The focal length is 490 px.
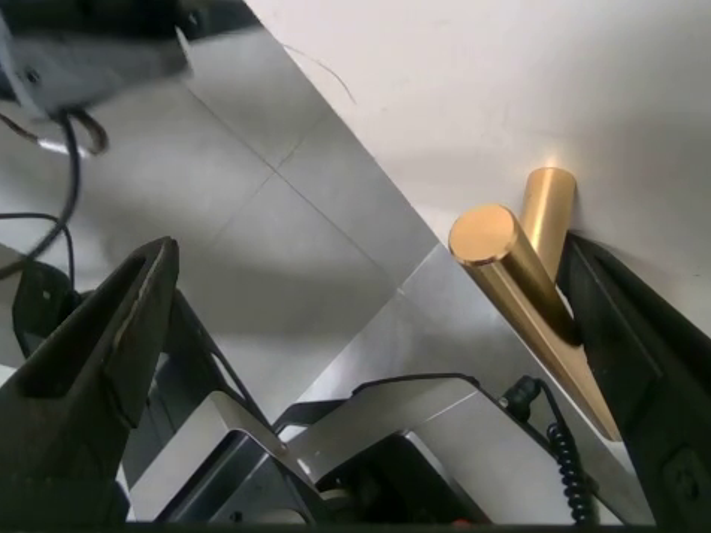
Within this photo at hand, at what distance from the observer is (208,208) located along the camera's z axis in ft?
2.383

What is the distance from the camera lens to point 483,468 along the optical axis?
68.2cm

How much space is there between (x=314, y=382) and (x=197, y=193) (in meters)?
0.561

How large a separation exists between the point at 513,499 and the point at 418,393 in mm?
195

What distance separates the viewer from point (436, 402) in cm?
75.0

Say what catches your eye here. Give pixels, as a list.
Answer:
- brass handle (486, 236)

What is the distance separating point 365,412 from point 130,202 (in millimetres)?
470

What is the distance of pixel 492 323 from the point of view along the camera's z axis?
0.879 m

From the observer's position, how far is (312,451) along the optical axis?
0.754m

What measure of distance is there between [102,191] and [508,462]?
2.174ft

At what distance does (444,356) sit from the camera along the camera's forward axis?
2.986 ft

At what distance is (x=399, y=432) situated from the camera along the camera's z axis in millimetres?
735

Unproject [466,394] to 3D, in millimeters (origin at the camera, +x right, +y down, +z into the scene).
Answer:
(168, 195, 749)

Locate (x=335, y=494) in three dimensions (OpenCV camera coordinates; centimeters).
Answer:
(-2.8, 31.6, 67.4)

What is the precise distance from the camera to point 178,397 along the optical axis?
0.646 meters
